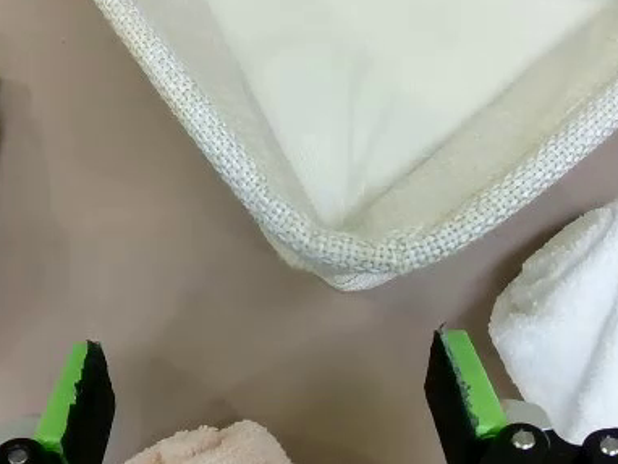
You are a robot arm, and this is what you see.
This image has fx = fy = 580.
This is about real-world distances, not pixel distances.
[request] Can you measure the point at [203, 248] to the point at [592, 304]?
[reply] 15.3 cm.
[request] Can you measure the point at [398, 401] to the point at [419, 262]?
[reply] 14.7 cm.
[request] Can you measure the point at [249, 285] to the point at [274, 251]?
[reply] 1.7 cm.
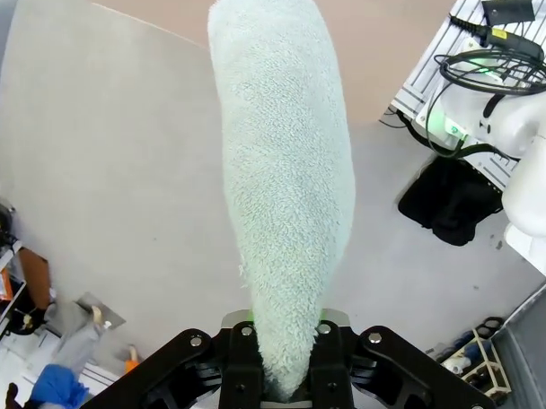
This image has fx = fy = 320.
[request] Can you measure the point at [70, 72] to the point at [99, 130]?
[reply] 35.9 cm.
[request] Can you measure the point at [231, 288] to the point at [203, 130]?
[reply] 101.4 cm.
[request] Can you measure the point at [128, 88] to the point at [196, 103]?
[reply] 35.4 cm.
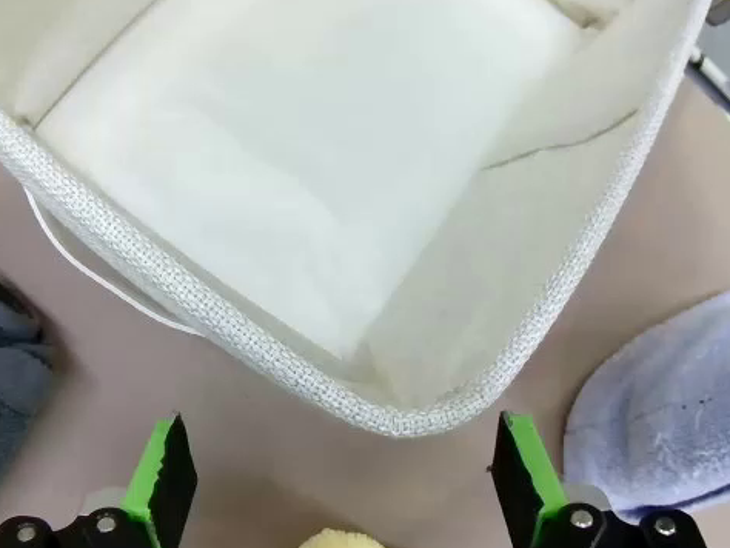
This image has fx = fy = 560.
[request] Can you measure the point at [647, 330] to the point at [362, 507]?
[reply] 16.1 cm.
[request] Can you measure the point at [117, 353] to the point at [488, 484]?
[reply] 17.9 cm.
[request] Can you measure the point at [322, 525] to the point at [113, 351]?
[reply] 12.5 cm.
